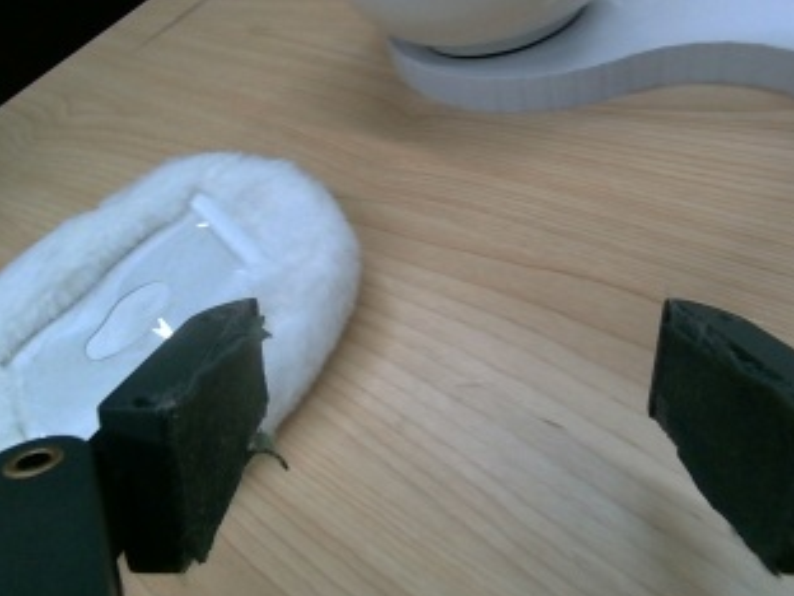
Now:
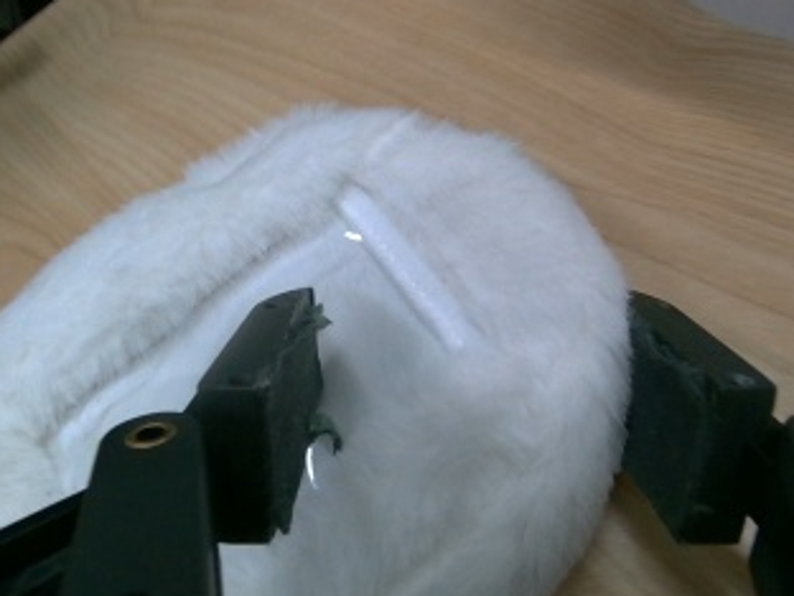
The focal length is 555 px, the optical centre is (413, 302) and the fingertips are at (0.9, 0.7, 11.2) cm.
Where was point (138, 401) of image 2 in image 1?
[63, 340]
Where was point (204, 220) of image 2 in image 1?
[107, 219]
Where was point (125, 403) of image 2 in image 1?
[55, 340]
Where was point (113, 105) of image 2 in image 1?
[38, 187]
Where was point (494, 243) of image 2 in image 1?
[276, 211]
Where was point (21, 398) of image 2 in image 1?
out of view
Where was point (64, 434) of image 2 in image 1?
[16, 361]
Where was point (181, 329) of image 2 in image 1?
[93, 288]
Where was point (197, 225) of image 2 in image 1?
[102, 222]
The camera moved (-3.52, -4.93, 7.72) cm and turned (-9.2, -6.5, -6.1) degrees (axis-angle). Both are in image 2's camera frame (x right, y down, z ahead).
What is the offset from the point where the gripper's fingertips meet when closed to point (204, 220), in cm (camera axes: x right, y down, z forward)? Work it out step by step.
Same point in image 1: (107, 219)
Lens distortion: small
With the camera's turn undone = (107, 219) rotated by (9.2, 6.5, 6.1) degrees = (189, 103)
Shift in y = 103 - 220 = -117 px
Pixels from centre = 103 - 302 = -199 px
Depth = (focal length * move down - pixels from centre * move ahead) / shift = (555 * (-4.93) - (-199) * 7.72) / (-117) = (-2736.15 - (-1536.28)) / (-117) = -1199.87 / (-117) = 10.3 cm
Right of the camera = (x - centre x) * depth / focal length = (204 - 413) * 10.3 / 555 = -3.9 cm
Down from the camera = (y - centre y) * depth / focal length = (220 - 302) * 10.3 / 555 = -1.5 cm
Offset = (right, down, depth) - fingertips = (-3.9, -1.5, 10.3) - (0.9, 0.7, 11.2) = (-4.8, -2.2, -0.9) cm
Is that point where the fingertips would close? no
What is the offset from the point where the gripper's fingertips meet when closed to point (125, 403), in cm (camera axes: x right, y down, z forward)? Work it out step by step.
Same point in image 1: (55, 340)
Lens distortion: small
With the camera's turn undone = (55, 340) rotated by (9.2, 6.5, 6.1) degrees = (139, 218)
Shift in y = 218 - 403 = -185 px
Pixels from centre = 218 - 302 = -84 px
Depth = (focal length * move down - pixels from centre * move ahead) / shift = (555 * (-4.93) - (-84) * 7.72) / (-185) = (-2736.15 - (-648.48)) / (-185) = -2087.67 / (-185) = 11.3 cm
Right of the camera = (x - centre x) * depth / focal length = (125 - 413) * 11.3 / 555 = -5.9 cm
Down from the camera = (y - centre y) * depth / focal length = (403 - 302) * 11.3 / 555 = 2.1 cm
Offset = (right, down, depth) - fingertips = (-5.9, 2.1, 11.3) - (0.9, 0.7, 11.2) = (-6.8, 1.4, 0.1) cm
Is that point where the fingertips would close? no
